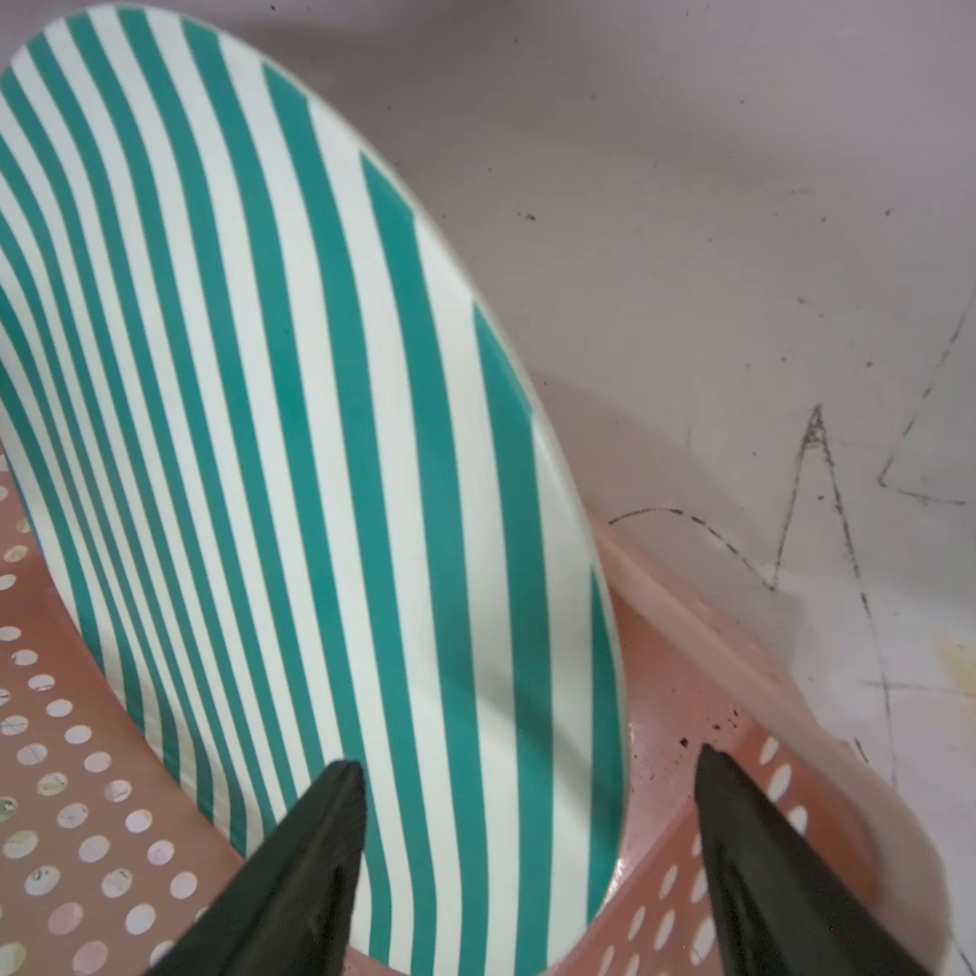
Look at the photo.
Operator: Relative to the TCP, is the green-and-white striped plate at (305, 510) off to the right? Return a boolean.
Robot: false
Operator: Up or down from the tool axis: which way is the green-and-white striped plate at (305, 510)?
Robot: up
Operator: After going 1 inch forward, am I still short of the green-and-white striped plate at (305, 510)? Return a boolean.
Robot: true
